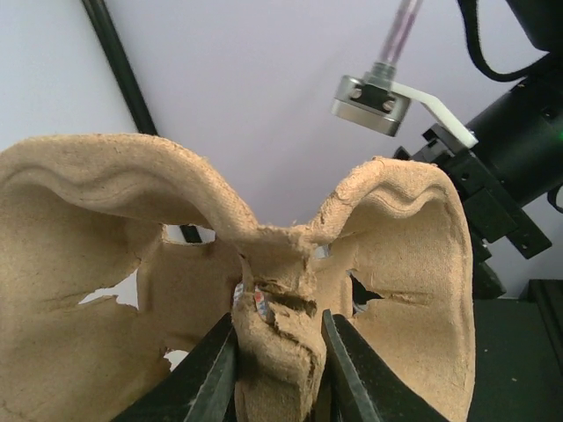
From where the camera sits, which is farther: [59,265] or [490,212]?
[490,212]

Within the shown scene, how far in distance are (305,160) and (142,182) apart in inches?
24.09

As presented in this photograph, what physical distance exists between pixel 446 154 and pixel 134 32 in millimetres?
685

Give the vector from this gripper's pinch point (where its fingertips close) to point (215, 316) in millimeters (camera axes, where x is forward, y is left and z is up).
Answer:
(32, 26, -5)

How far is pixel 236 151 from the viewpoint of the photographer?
725mm

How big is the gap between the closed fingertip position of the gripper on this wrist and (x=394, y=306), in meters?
0.07

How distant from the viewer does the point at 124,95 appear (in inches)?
28.07

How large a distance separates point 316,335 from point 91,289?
87 millimetres

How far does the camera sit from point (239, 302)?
0.275ft

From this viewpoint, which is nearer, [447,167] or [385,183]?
[385,183]

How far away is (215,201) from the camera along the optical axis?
75 mm

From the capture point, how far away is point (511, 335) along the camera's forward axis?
1.830 feet

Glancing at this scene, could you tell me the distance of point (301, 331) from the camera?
3.10 inches

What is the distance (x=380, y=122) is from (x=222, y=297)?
0.13 meters

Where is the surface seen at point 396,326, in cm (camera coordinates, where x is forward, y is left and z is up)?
(14.3, -4.7, -4.7)

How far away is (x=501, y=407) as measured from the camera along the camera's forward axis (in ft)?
1.54

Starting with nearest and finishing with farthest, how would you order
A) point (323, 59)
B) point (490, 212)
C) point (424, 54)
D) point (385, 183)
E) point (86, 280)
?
point (385, 183) < point (86, 280) < point (490, 212) < point (424, 54) < point (323, 59)

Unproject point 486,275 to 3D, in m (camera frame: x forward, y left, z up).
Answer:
(0.172, -0.102, -0.032)

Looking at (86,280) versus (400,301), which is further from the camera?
(400,301)

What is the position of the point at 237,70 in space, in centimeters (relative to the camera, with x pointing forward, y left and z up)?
(63.4, 8.3, 26.2)

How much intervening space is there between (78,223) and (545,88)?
0.22 m

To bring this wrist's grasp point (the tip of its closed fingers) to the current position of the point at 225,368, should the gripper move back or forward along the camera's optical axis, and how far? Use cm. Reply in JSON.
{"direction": "back", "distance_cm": 2.3}

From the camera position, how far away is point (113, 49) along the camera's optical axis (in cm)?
66.8

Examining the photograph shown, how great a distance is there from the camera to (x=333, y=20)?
1.769 feet

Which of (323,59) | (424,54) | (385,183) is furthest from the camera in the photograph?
(323,59)

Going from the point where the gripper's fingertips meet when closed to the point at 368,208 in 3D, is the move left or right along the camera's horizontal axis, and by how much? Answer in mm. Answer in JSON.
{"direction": "right", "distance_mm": 26}

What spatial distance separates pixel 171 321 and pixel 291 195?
0.61 meters
